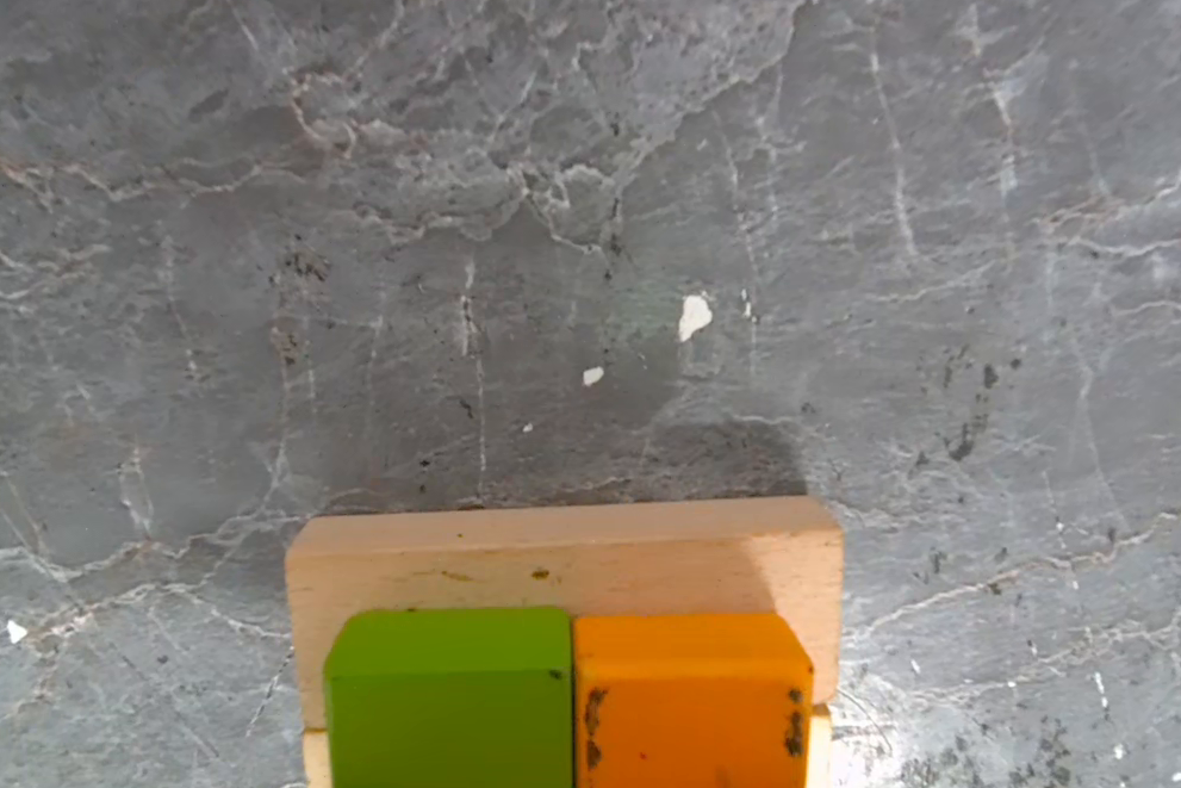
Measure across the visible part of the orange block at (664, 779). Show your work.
Actual span ≈ 2.8 cm
Edges: (576, 781), (806, 778)
Span in the image = √((806 - 576)² + (781 - 778)²) = 230 px
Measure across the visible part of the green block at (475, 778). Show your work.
Actual span ≈ 2.9 cm
Edges: (332, 781), (572, 776)
Span in the image = √((572 - 332)² + (781 - 776)²) = 240 px
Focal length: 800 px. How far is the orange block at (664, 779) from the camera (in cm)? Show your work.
Depth = focal length × actual span / span in the image = 800 × 2.8 / 230 = 9.7 cm
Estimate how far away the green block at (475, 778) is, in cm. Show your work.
Depth = focal length × actual span / span in the image = 800 × 2.9 / 240 = 9.7 cm
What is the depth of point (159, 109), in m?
0.107
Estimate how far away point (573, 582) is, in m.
0.107
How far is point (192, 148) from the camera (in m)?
0.108
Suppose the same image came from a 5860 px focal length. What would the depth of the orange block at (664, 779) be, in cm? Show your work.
Depth = focal length × actual span / span in the image = 5860 × 2.8 / 230 = 71.3 cm
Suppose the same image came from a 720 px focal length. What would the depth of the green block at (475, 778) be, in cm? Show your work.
Depth = focal length × actual span / span in the image = 720 × 2.9 / 240 = 8.7 cm
